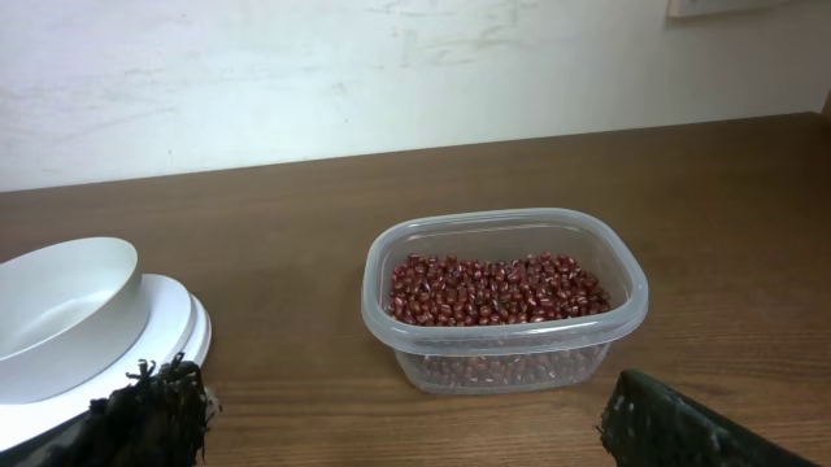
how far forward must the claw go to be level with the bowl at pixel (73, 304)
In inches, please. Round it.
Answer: ~7 in
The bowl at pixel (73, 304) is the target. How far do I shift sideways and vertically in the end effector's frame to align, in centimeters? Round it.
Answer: Left by 26 cm; down by 11 cm
